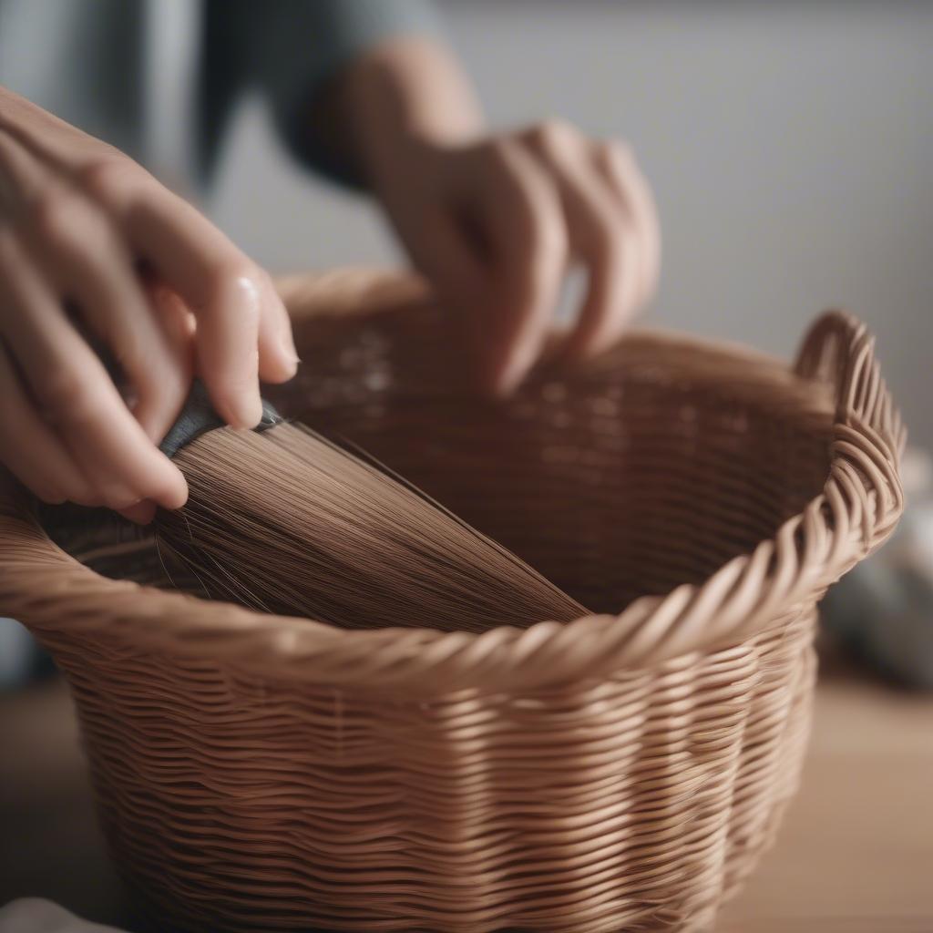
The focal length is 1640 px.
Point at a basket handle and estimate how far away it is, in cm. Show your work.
Location: (852, 376)
Edges: (816, 320), (898, 456)
Size in the image = sqrt((898 - 816)^2 + (456 - 320)^2) = 159 px
Physical size ≈ 5.6 cm
Distance from the camera = focal length * physical size / size in the image = 1640 * 5.6 / 159 = 57.8 cm
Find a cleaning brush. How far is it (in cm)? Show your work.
Location: (334, 537)
Edges: (162, 447), (569, 619)
Size in the image = sqrt((569 - 162)^2 + (619 - 447)^2) = 442 px
Physical size ≈ 14.5 cm
Distance from the camera = focal length * physical size / size in the image = 1640 * 14.5 / 442 = 53.8 cm
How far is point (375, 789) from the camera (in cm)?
47.9
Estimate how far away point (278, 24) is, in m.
0.74
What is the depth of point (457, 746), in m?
0.47
